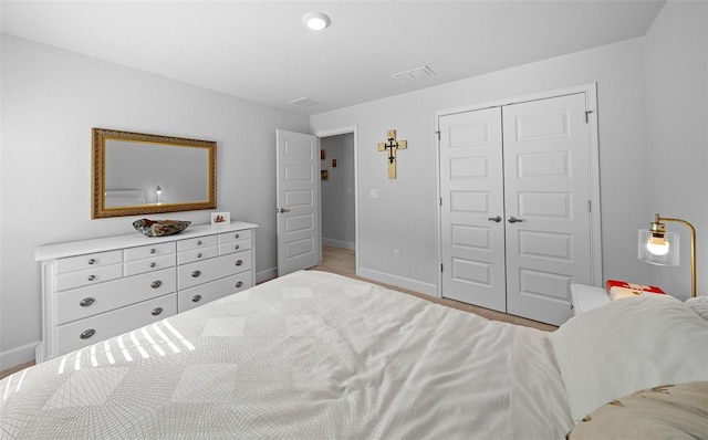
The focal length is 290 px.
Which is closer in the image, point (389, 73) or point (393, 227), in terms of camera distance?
point (389, 73)

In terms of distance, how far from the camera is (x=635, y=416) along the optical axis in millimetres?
535

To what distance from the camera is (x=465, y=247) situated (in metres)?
3.27

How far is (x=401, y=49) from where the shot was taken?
2.49m

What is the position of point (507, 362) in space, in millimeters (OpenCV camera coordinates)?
(549, 510, 1041)

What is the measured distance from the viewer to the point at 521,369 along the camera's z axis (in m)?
0.99

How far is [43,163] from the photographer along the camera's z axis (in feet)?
7.68

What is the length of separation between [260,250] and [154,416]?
11.1 ft

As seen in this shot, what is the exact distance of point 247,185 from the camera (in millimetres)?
3898

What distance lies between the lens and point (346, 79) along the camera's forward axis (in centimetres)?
314

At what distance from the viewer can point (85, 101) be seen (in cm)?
255

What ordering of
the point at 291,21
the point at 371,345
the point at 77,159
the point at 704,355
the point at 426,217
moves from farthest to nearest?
the point at 426,217
the point at 77,159
the point at 291,21
the point at 371,345
the point at 704,355

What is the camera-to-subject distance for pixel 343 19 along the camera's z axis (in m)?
2.05

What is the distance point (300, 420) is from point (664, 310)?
3.68 feet

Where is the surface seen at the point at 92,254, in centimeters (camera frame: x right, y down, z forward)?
(-200, 27, 222)

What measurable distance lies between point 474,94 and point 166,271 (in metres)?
3.52

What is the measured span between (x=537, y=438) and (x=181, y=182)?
11.9 feet

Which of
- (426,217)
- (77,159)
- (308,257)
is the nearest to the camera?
(77,159)

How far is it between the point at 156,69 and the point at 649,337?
3884 millimetres

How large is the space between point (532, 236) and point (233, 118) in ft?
12.1

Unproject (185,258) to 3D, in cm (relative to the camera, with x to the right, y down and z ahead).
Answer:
(-160, 36, 276)

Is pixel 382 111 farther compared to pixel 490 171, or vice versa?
pixel 382 111

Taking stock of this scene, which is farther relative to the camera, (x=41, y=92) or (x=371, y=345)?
(x=41, y=92)
